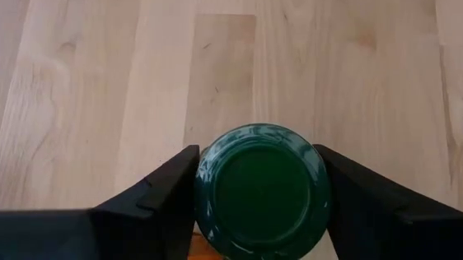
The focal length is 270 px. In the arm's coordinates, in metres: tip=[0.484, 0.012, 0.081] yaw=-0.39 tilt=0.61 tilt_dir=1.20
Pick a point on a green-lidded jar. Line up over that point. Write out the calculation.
Green-lidded jar: at (262, 190)
Going straight down, the gripper lands at: (255, 161)
Error right in the image ≈ 0.000 m
Error up in the image ≈ -0.011 m
Image right, in the arm's axes = (cos(yaw), sin(yaw)) = (cos(-0.39), sin(-0.39)) = (0.925, -0.380)
Image up, in the arm's axes = (-sin(yaw), cos(yaw)) = (0.380, 0.925)
Move = error right × image right + error up × image up = 0.000 × (0.925, -0.380) + (-0.011) × (0.380, 0.925) = (-0.004, -0.010) m
New position = tip + move = (0.484, 0.012) + (-0.004, -0.010) = (0.480, 0.002) m
Distance to move = √((-0.004)² + (-0.010)²) = 0.011 m
Lined up to begin with (within 0.02 m)? 0.011 < 0.02, so yes
